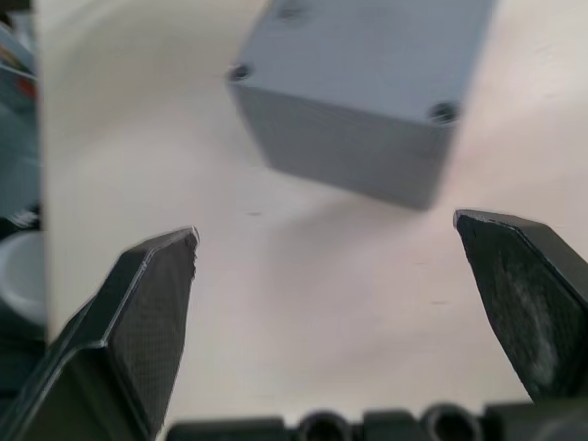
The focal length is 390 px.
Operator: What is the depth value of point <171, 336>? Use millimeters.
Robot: Approximately 81 millimeters
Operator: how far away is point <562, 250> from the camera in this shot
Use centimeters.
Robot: Approximately 6.9 centimeters
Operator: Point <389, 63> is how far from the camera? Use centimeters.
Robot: Approximately 11.4 centimeters
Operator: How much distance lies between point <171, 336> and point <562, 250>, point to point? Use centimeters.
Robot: Approximately 7.7 centimeters
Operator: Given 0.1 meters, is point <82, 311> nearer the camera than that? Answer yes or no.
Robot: Yes
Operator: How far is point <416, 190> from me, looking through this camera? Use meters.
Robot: Approximately 0.137 meters
